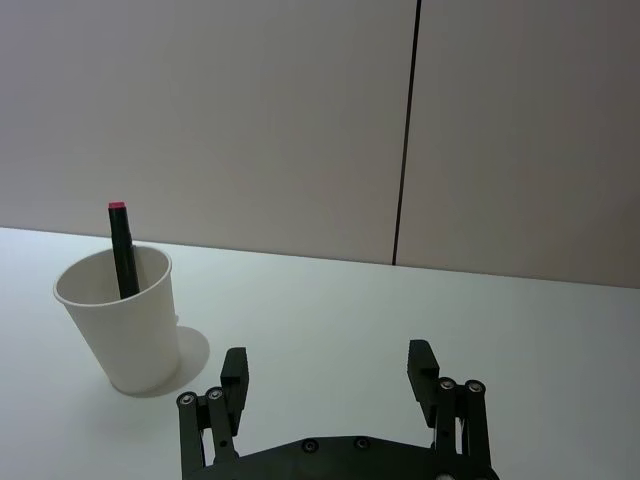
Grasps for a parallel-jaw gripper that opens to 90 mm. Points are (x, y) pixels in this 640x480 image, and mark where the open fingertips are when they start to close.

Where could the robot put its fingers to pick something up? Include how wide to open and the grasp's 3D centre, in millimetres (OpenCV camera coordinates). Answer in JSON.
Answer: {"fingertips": [[83, 253], [157, 223]], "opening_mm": 69, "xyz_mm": [-176, -2, 355]}

